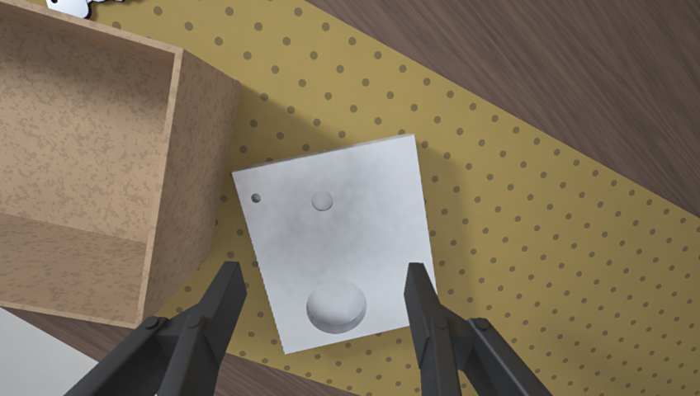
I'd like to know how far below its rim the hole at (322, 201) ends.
Approximately 0.4 cm.

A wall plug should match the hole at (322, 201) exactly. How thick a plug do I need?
Approximately 1.3 cm.

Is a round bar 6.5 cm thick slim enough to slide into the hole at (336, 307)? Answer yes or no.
No.

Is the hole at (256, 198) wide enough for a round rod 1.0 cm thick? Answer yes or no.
No.

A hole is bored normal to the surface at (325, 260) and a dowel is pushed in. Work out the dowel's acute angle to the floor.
Approximately 90°.

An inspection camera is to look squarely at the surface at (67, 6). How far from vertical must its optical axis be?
Approximately 0°.

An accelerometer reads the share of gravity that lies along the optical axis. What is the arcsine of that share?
Approximately 77°.

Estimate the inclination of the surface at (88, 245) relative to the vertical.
Approximately 0°.

